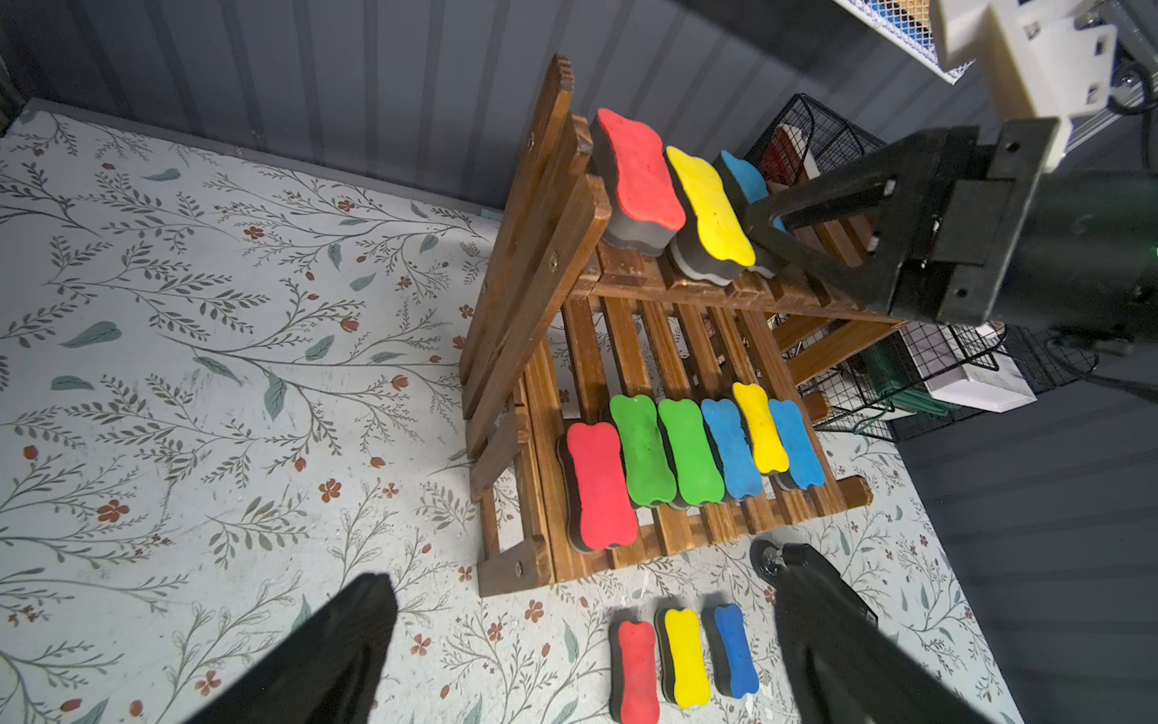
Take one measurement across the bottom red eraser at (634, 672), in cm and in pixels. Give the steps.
Actual size ≈ 3.8 cm
Edge pixels: (611, 672), (655, 672)
Apparent size = 655 - 611 = 44 px
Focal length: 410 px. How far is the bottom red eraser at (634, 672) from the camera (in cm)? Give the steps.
Distance from the camera = focal length · actual size / apparent size = 410 · 3.8 / 44 = 35.4 cm
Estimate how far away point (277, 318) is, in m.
0.374
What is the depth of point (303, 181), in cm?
44.7
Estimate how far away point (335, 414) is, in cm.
35.8
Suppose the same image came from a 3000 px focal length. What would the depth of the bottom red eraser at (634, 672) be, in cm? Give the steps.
Distance from the camera = focal length · actual size / apparent size = 3000 · 3.8 / 44 = 259.1 cm
